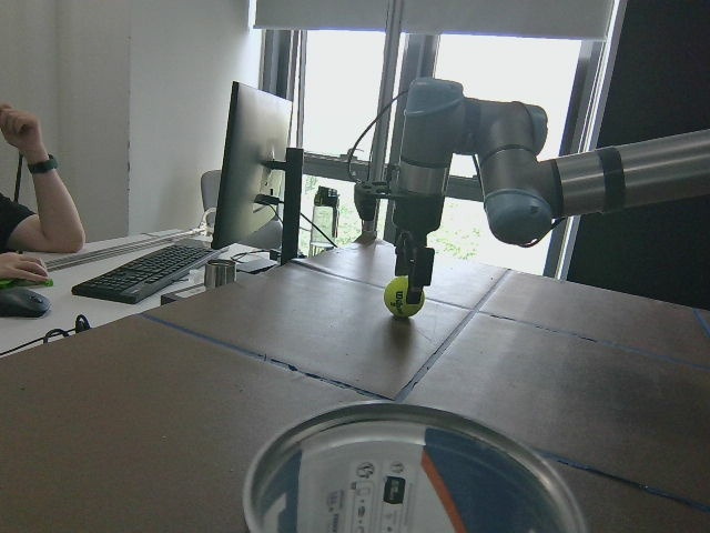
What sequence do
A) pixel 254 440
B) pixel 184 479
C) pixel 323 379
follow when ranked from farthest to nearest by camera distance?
pixel 323 379
pixel 254 440
pixel 184 479

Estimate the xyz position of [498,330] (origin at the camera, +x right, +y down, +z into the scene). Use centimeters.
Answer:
(23.6, 10.0, 85.1)

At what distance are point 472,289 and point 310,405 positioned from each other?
0.605m

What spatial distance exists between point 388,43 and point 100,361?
1.220 meters

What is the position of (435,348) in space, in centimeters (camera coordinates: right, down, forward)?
(11.6, 11.4, 74.8)

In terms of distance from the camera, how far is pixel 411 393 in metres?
0.607

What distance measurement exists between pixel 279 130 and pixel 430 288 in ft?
2.017

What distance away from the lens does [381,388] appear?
61.0 cm

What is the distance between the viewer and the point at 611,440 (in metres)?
0.552

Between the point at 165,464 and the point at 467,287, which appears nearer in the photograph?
the point at 165,464

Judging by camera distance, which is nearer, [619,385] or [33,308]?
[619,385]

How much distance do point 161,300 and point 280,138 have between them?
56.3 centimetres

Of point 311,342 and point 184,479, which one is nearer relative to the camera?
point 184,479

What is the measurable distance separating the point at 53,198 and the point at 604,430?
4.196ft

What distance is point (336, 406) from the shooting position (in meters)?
0.537

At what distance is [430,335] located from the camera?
2.592 feet

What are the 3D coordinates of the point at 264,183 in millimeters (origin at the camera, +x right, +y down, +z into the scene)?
(-233, -220, 1323)

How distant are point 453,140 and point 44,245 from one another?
107.8 centimetres

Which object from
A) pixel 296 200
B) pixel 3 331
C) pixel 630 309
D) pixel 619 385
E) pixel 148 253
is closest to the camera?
pixel 619 385

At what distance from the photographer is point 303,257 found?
3.878 ft

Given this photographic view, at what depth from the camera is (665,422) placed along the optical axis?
23.81 inches

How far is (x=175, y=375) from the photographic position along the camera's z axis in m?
0.582

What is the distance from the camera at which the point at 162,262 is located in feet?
4.230
